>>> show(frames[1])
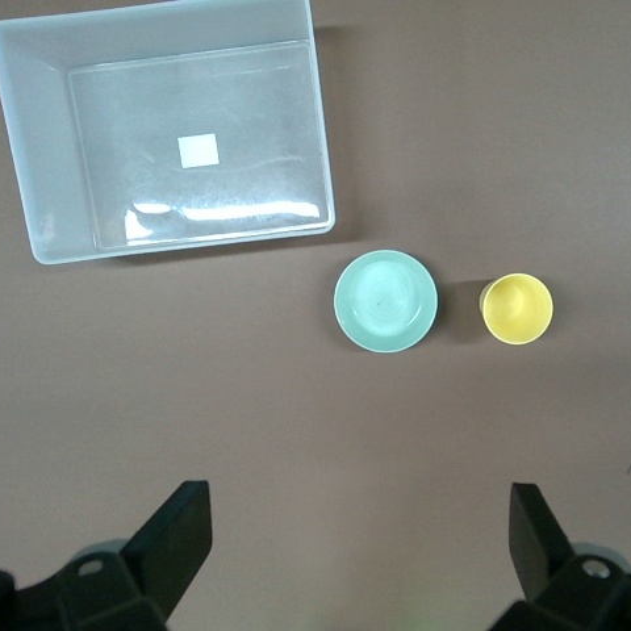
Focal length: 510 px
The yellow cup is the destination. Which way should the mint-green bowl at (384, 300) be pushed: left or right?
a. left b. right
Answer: b
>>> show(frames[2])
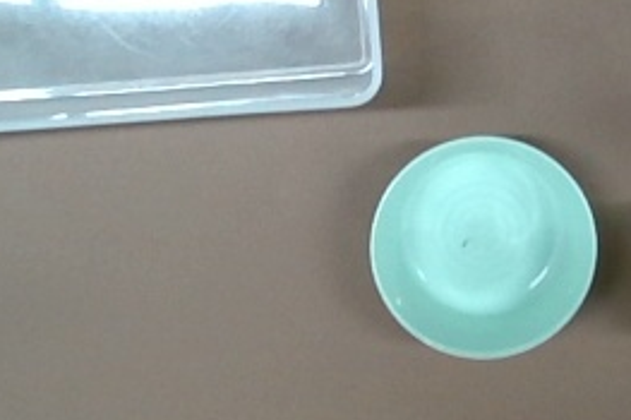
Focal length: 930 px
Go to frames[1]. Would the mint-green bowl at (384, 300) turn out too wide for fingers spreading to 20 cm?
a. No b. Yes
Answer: a
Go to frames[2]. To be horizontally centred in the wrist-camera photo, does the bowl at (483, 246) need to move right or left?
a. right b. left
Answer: b
